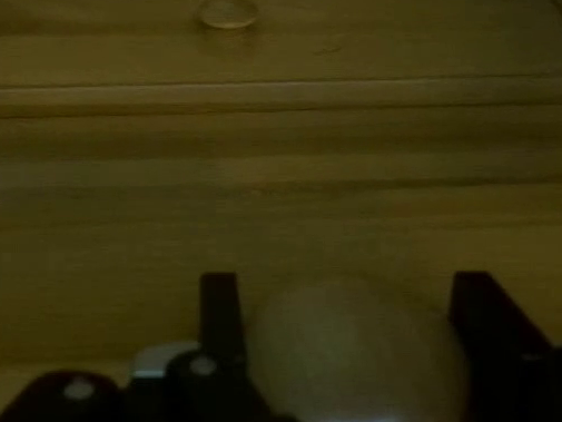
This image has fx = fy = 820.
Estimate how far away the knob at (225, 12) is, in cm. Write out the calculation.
True span: about 4.5 cm
Endpoints: (197, 12), (258, 12)
Span in the image = 258 - 197 = 61 px
Depth = focal length * true span / span in the image = 820 * 4.5 / 61 = 60.5 cm
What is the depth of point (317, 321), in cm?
16.8
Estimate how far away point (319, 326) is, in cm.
16.8
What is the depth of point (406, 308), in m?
0.172
